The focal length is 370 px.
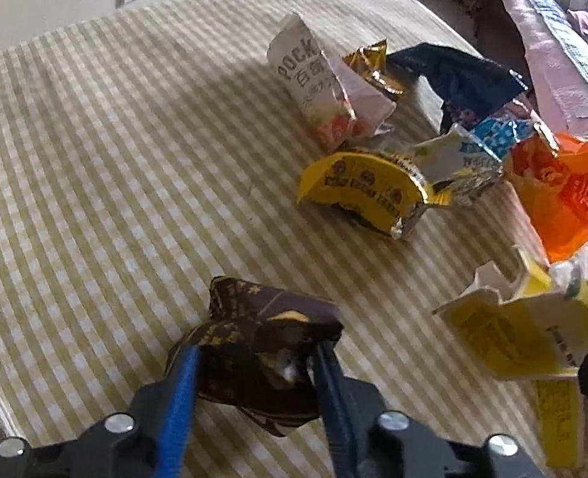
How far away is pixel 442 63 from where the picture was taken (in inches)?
9.48

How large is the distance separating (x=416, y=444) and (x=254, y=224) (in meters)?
0.132

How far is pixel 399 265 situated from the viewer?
0.643 feet

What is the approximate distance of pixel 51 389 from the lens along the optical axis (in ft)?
0.386

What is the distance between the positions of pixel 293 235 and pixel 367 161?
0.051 m

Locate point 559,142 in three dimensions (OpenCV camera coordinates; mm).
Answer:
(201, -74, 222)

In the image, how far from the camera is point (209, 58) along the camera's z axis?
9.02 inches

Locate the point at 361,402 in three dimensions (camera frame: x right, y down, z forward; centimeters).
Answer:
(1.7, 4.0, 8.4)

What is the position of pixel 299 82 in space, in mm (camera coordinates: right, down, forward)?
(5, -94, 211)

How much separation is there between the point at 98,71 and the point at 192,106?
7.2 centimetres

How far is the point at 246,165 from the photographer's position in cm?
19.7

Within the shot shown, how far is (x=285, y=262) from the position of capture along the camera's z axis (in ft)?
0.580

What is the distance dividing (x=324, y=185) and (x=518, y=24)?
1.174 meters

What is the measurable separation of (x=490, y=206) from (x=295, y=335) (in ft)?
0.656

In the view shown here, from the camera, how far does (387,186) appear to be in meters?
0.175

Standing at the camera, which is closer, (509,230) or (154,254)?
(154,254)

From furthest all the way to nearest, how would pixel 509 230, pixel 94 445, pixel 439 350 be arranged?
pixel 509 230 > pixel 439 350 > pixel 94 445

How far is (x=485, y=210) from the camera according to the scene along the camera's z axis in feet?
0.775

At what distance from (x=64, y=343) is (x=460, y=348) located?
196 mm

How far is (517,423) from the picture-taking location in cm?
17.3

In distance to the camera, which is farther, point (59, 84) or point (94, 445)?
point (59, 84)

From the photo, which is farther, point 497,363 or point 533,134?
point 533,134

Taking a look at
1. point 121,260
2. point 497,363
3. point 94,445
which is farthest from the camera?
point 121,260
